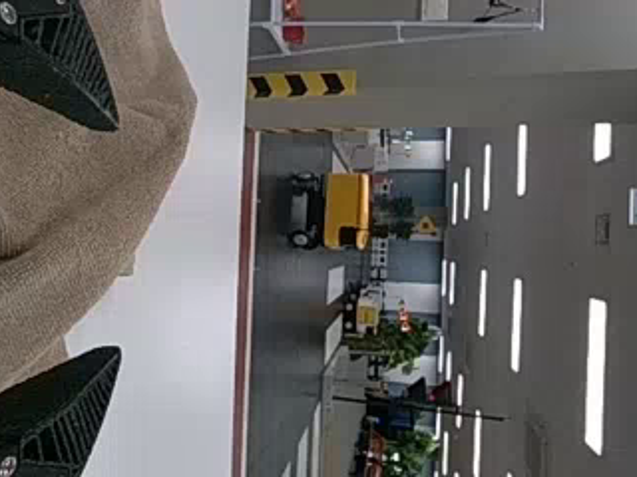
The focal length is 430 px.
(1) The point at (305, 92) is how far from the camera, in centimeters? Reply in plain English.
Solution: The z-distance from the camera to the point at (305, 92) is 223.7 cm.
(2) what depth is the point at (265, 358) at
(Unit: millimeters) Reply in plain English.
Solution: Seen from the camera, the point at (265, 358) lies at a depth of 3665 mm.
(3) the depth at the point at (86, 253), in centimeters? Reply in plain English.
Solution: The camera is separated from the point at (86, 253) by 22.8 cm.
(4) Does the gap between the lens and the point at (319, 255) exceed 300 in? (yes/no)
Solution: no
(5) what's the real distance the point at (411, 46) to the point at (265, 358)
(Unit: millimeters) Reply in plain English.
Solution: Measured in 3D, the distance from the point at (411, 46) to the point at (265, 358) is 2654 mm.
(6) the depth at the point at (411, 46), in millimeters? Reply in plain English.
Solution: Seen from the camera, the point at (411, 46) lies at a depth of 2118 mm.
